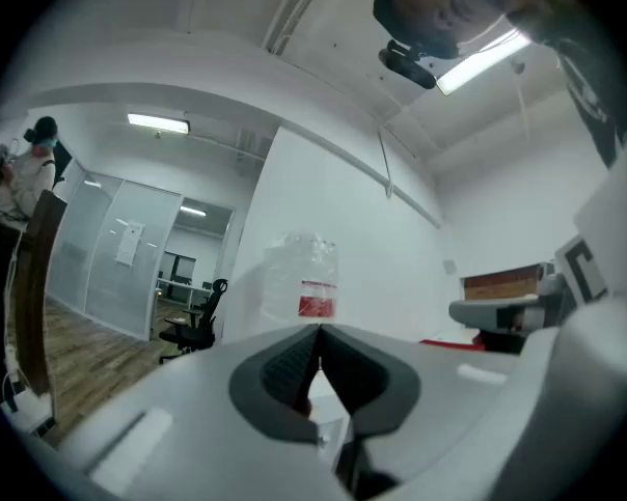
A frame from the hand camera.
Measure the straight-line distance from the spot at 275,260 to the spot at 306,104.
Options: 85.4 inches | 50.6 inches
50.6 inches
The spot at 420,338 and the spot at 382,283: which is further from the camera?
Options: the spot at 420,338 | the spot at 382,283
the spot at 420,338
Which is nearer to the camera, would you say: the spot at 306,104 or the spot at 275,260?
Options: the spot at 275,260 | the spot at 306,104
the spot at 275,260
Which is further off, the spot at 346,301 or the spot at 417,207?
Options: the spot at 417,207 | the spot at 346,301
the spot at 417,207
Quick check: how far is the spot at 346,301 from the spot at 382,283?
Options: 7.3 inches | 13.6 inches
13.6 inches
